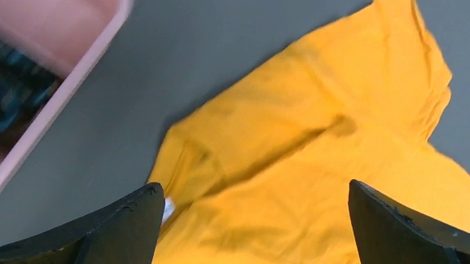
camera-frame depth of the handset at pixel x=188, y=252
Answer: Not in view.
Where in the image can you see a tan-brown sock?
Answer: Tan-brown sock not visible.
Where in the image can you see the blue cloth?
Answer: No blue cloth visible.
